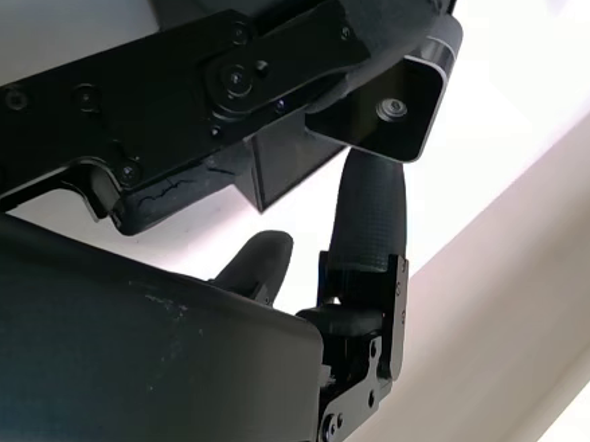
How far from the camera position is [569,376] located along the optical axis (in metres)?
0.842

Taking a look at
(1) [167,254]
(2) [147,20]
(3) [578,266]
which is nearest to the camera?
(2) [147,20]

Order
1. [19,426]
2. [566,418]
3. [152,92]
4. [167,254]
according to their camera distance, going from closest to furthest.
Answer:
[19,426]
[152,92]
[167,254]
[566,418]

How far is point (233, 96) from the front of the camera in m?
0.086

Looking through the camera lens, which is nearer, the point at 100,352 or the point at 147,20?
the point at 100,352

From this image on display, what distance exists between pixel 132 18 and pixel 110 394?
0.104 metres

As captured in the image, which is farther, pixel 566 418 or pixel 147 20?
pixel 566 418

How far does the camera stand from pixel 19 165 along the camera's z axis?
0.235ft

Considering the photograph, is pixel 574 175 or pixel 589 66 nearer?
pixel 589 66

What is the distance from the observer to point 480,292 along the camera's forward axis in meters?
0.930

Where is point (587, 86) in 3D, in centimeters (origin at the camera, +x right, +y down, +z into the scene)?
(35.0, -16.1, 62.4)

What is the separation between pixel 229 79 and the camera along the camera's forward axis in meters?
0.085

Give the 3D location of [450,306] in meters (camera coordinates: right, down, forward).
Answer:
(0.266, 0.146, 0.916)

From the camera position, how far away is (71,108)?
7.5cm

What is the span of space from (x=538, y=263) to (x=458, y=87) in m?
0.722

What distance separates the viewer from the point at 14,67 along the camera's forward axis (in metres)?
0.121

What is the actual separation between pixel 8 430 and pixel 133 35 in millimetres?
110

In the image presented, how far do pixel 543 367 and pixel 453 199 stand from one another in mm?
502

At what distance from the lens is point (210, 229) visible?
23.7cm

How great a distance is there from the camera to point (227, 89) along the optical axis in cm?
8.5

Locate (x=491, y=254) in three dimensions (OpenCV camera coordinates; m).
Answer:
(0.345, 0.058, 0.938)

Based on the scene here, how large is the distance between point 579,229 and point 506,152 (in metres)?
0.516

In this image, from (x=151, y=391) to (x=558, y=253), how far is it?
1021mm
